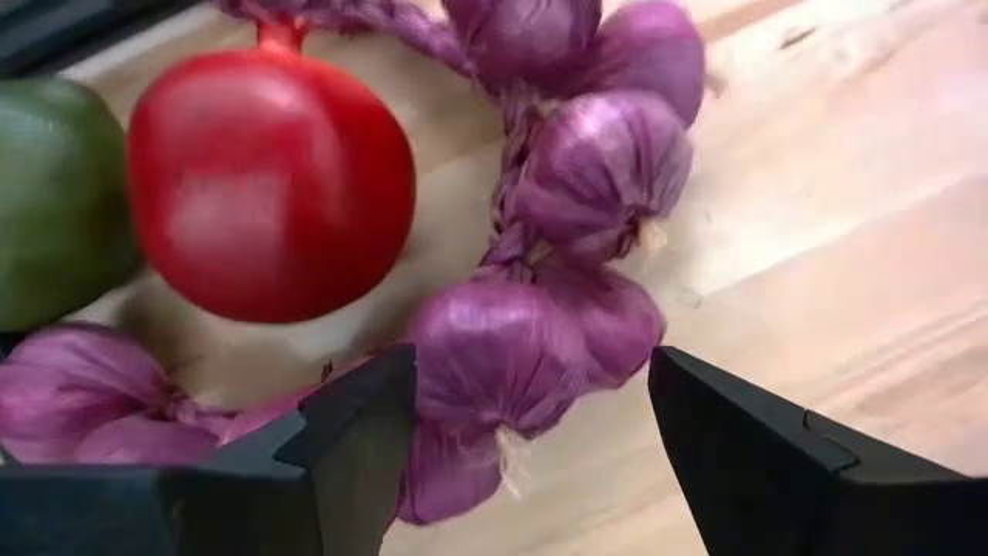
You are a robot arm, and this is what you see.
In which lateral direction, left or right, does the red apple @ (272, 183) sit relative to the gripper?
=> Left.
The green fruit @ (56, 195): how do the jaws need to move on all three axes to get there, in inches?
=> Left by 5.5 in, then up by 1.2 in, then forward by 1.9 in.
What's the depth to the red apple @ (272, 183), in inches?
=> 4.8 in.
